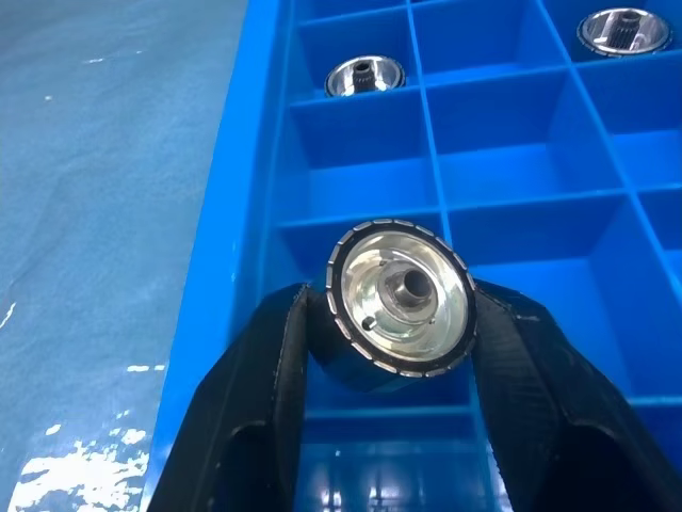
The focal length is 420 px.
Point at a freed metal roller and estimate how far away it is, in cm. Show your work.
Position in the image: (391, 319)
Edges: (392, 220), (392, 388)
Apparent size = 388 - 220 = 168 px
Physical size ≈ 4.0 cm
Depth = focal length × physical size / apparent size = 420 × 4.0 / 168 = 10.0 cm
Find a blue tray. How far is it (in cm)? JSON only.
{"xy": [529, 148], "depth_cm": 17.9}
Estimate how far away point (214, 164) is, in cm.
12.7
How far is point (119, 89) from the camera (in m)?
0.28
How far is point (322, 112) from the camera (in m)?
0.17
